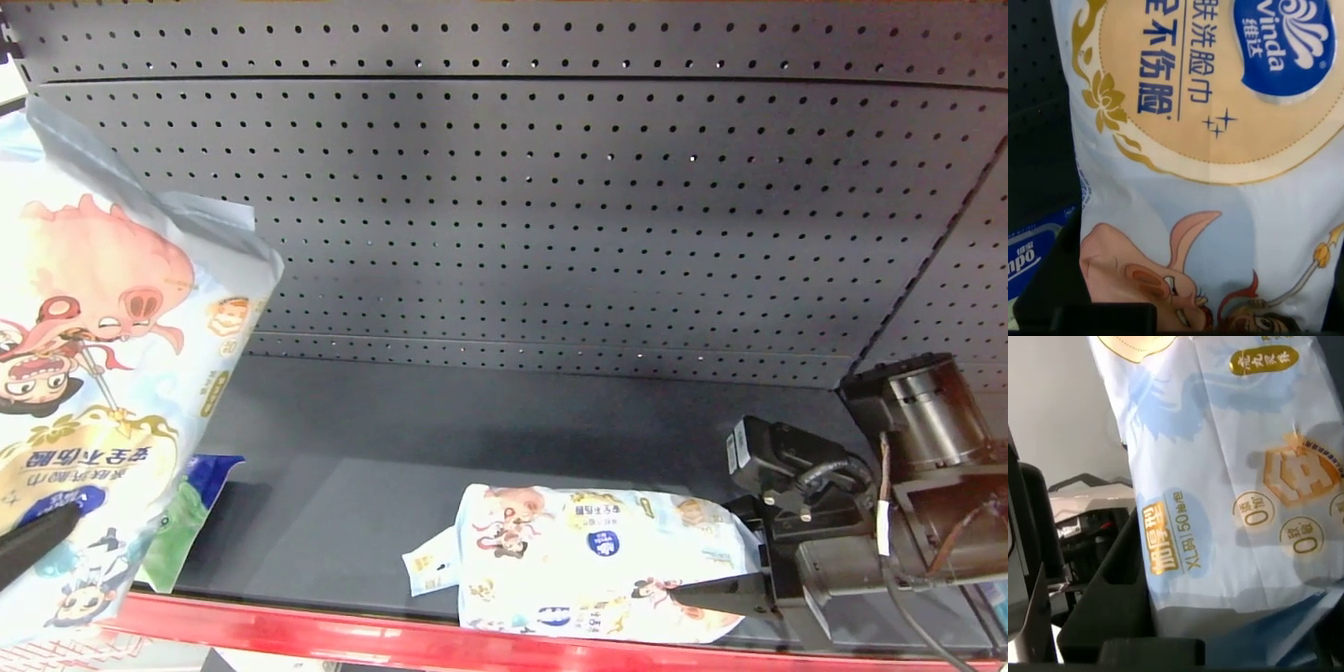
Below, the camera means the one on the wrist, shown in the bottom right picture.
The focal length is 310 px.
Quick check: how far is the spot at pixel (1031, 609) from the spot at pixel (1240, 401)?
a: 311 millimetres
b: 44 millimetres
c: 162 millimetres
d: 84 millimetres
a: 311 millimetres
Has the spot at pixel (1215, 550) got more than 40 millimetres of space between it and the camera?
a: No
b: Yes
b: Yes
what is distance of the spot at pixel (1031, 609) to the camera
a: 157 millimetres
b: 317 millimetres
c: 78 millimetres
b: 317 millimetres
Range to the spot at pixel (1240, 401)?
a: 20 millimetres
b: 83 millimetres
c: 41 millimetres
b: 83 millimetres
